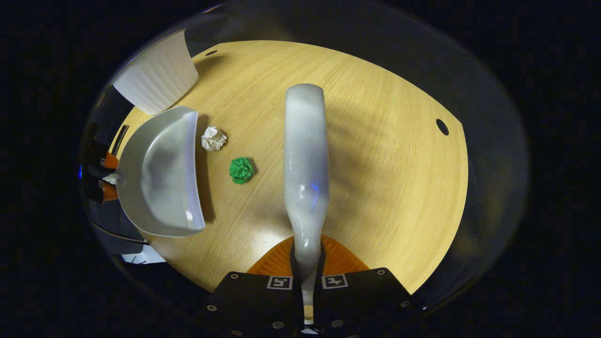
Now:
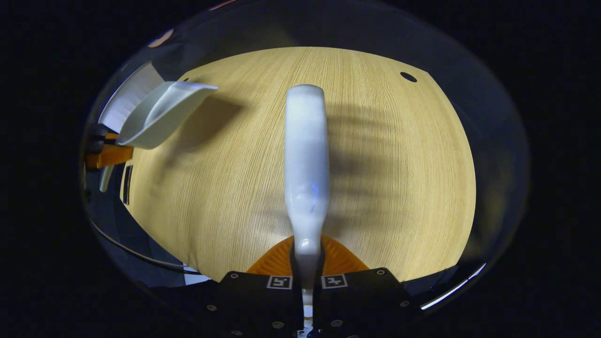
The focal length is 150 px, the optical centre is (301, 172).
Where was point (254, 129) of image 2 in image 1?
[263, 134]
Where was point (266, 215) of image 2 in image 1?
[248, 227]
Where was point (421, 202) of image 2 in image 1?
[394, 250]
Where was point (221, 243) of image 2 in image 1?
[197, 238]
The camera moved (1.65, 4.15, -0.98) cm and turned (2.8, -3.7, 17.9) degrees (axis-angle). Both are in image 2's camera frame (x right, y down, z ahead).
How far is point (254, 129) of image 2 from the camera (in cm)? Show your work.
Match in image 1: (263, 134)
Lens distortion: too large to triangulate
Depth ≈ 21.1 cm
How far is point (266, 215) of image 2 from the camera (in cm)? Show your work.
Match in image 1: (248, 227)
Lens distortion: too large to triangulate
Depth ≈ 18.0 cm
